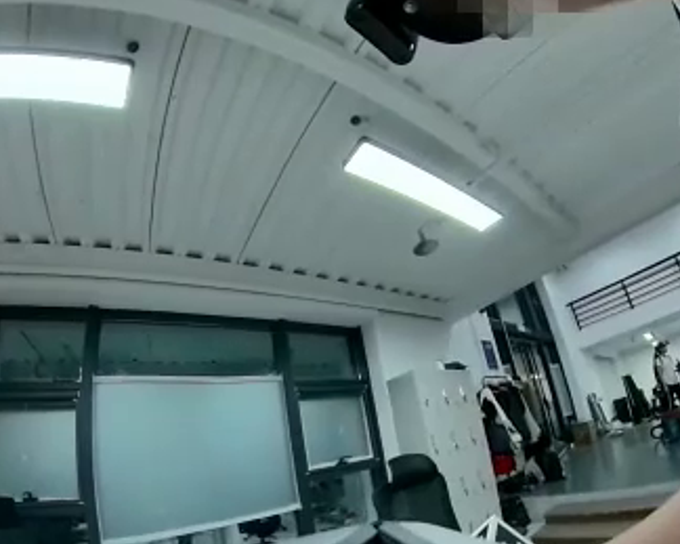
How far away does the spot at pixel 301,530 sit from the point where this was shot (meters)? Approximately 2.14 meters
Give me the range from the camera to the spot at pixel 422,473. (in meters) Approximately 1.41 meters
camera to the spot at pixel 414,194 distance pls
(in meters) Approximately 1.87 meters
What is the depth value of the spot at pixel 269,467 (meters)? Approximately 2.41 meters
